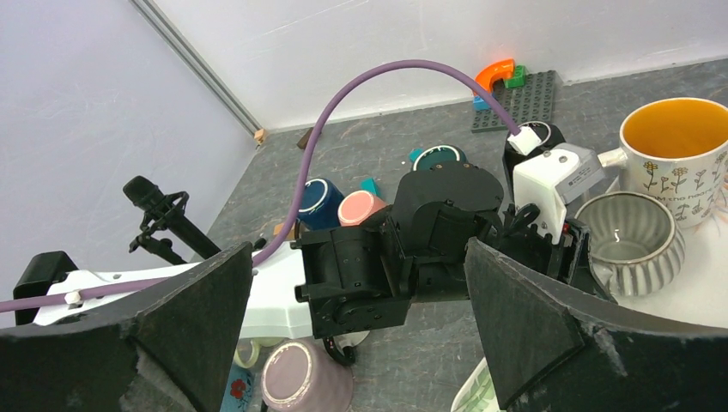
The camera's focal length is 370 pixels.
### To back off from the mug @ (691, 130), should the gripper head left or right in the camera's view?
left

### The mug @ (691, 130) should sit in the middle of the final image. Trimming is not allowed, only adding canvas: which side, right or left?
right

